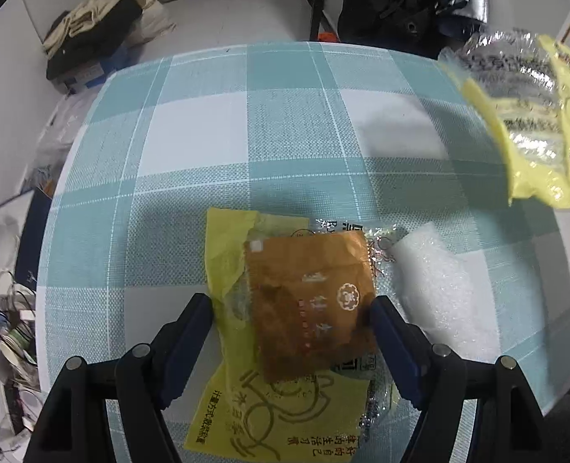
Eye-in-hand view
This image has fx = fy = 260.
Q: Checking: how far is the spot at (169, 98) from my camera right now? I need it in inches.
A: 6.6 in
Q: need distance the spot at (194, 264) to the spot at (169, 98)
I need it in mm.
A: 137 mm
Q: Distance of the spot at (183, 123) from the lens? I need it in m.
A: 0.157 m
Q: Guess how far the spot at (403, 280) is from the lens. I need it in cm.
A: 12.3 cm
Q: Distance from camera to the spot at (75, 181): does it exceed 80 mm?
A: yes
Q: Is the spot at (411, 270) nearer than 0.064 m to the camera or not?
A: no
